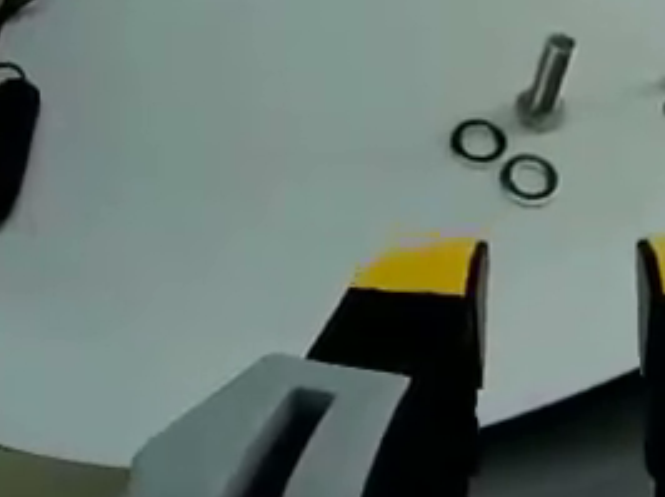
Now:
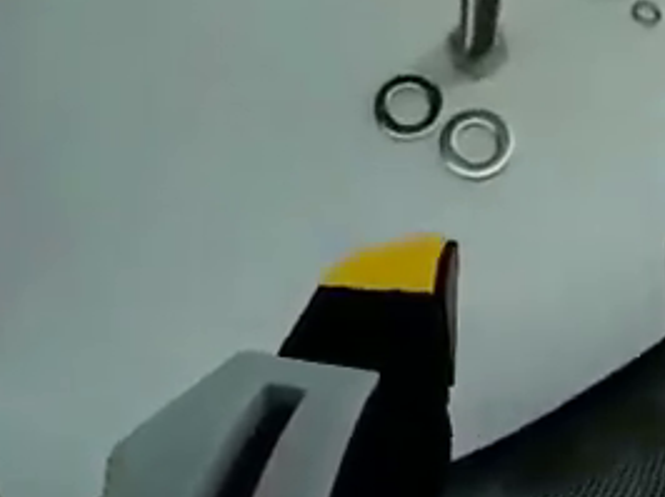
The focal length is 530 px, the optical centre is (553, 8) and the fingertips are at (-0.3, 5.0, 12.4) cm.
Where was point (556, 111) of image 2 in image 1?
[597, 168]
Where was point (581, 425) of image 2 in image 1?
[584, 429]
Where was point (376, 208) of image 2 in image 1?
[439, 214]
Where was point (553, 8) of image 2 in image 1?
[599, 95]
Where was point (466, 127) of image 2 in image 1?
[523, 167]
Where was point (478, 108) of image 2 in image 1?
[535, 154]
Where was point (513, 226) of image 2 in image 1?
[552, 247]
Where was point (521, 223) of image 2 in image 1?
[558, 245]
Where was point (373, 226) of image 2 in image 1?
[428, 227]
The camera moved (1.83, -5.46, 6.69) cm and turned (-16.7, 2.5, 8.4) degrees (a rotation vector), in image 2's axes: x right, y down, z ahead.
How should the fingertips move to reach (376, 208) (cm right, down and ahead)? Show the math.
In image 1: (439, 214)
Lens distortion: significant, but it mostly cancels in the depth
Without the rotation = (439, 214) rotated by (16.7, -2.5, -8.4) degrees = (442, 66)
Shift in y = 66 - 208 = -142 px
Pixels from centre = 66 - 8 = 58 px
Depth = (focal length × move down - pixels from centre × move ahead) / shift = (530 × (-5.46) - 58 × 6.69) / (-142) = (-2893.8 - 388.02) / (-142) = -3281.82 / (-142) = 23.1 cm
Right of the camera ≈ -8.5 cm
Down from the camera ≈ 9.6 cm
From the fingertips = (right, down, depth) - fingertips = (-8.5, 9.6, 23.1) - (-0.3, 5.0, 12.4) = (-8.2, 4.6, 10.7) cm
Between the fingers? no
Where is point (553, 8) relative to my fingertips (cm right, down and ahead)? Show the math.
In image 1: (599, 95)
Lens distortion: small
Without the rotation = (599, 95) rotated by (16.7, -2.5, -8.4) degrees = (576, -66)
Shift in y = -66 - 8 = -74 px
Pixels from centre = -66 - 8 = -74 px
Depth = (focal length × move down - pixels from centre × move ahead) / shift = (530 × (-5.46) - (-74) × 6.69) / (-74) = (-2893.8 - (-495.06)) / (-74) = -2398.74 / (-74) = 32.4 cm
Right of the camera = (x - centre x) × depth / focal length = (553 - 553) × 32.4 / 530 = 0.0 cm
Down from the camera = (y - centre y) × depth / focal length = (8 - 8) × 32.4 / 530 = 0.0 cm
From the fingertips = (right, down, depth) - fingertips = (0.0, 0.0, 32.4) - (-0.3, 5.0, 12.4) = (0.3, -5.0, 20.0) cm
Between the fingers? no
